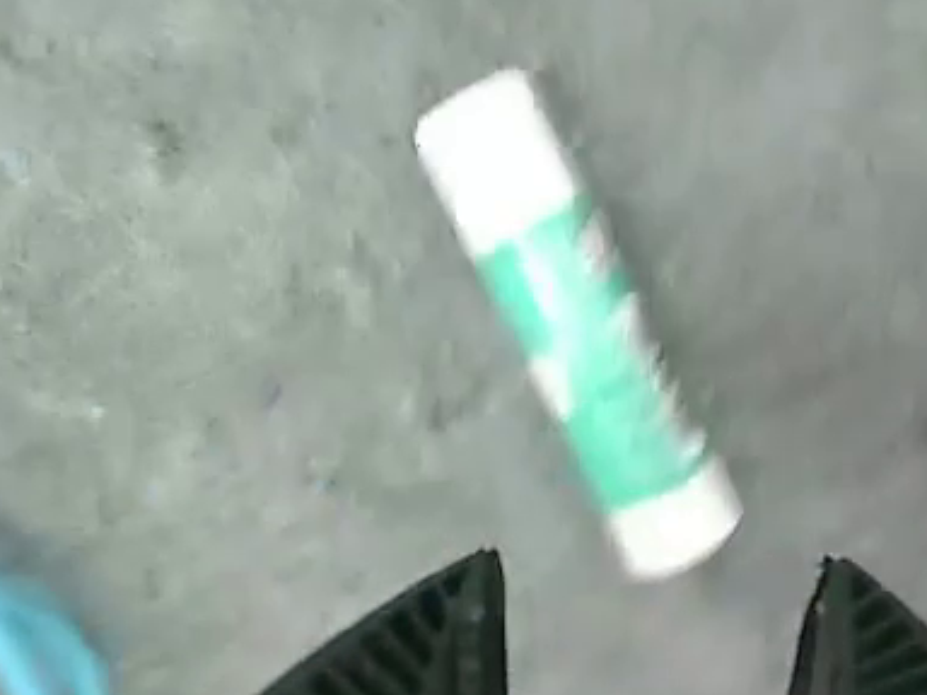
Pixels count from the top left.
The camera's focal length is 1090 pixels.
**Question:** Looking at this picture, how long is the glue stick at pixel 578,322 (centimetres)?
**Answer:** Probably 8.7 centimetres.

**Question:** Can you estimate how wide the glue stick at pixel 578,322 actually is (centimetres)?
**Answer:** Something like 2.2 centimetres.

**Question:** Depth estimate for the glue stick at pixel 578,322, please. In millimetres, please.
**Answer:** Around 177 millimetres.

